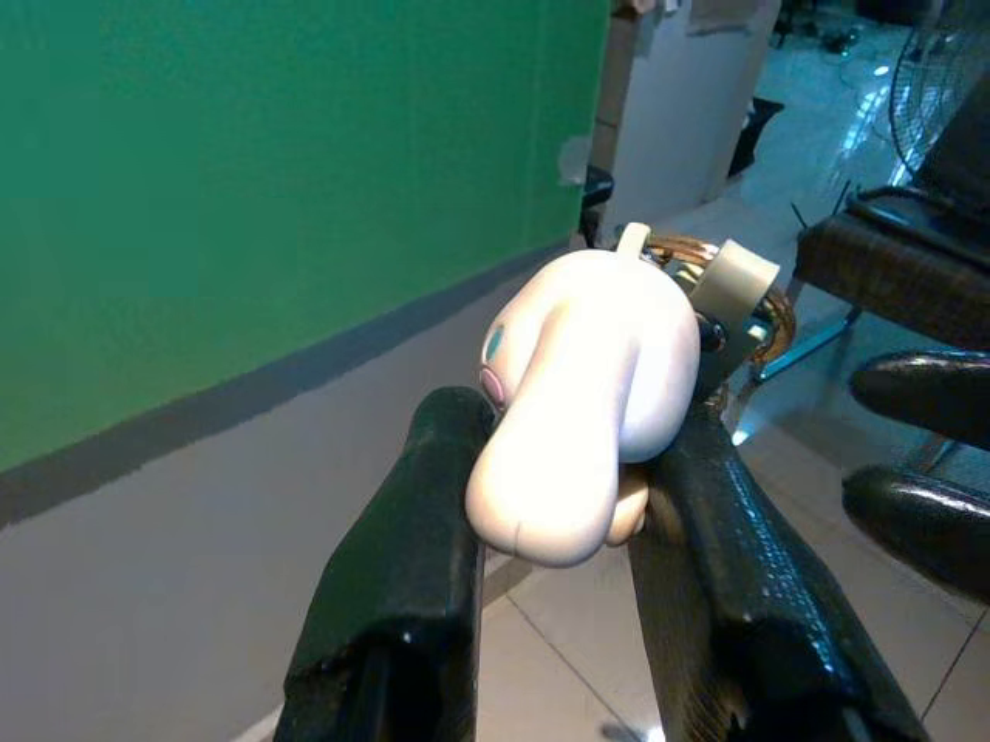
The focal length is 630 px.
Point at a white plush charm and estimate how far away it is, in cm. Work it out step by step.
Pixel: (590, 354)
Opposite edges: (482, 358), (680, 424)
Size in the image = sqrt((680 - 482)^2 + (424 - 358)^2) = 209 px
Physical size: about 2.7 cm
Depth = focal length * physical size / size in the image = 630 * 2.7 / 209 = 8.1 cm
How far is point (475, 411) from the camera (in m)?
0.090
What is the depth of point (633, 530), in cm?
8.6
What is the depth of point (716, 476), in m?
0.071
